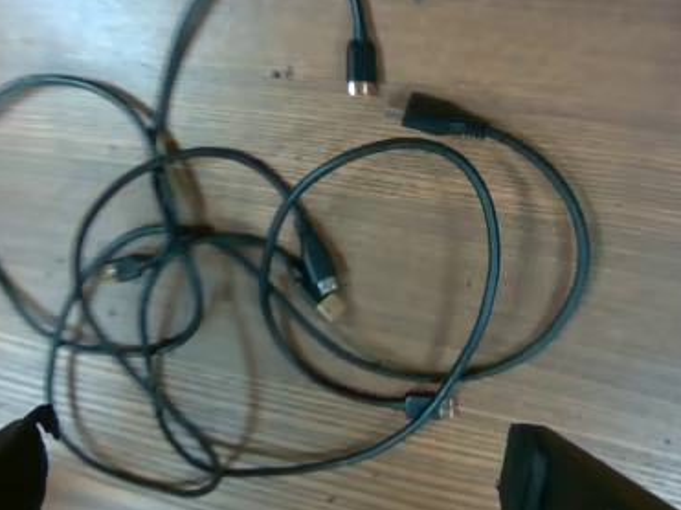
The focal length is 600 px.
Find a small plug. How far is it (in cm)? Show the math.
Location: (432, 116)
Opposite edges: (406, 108), (487, 132)
Apparent size = sqrt((487 - 406)^2 + (132 - 108)^2) = 84 px
Actual size ≈ 4.2 cm
Distance = focal length * actual size / apparent size = 600 * 4.2 / 84 = 30.0 cm
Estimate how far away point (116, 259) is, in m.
0.381
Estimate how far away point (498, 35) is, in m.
0.295
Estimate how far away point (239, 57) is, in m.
0.332
